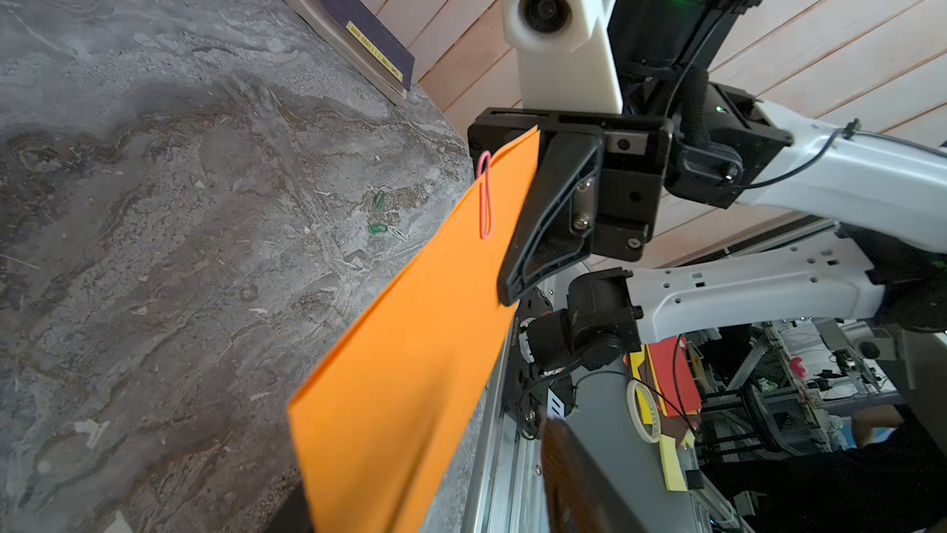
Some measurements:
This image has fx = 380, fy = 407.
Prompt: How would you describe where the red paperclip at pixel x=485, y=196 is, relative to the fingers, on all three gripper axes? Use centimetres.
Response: right by 1.1, up by 3.7 and forward by 5.4

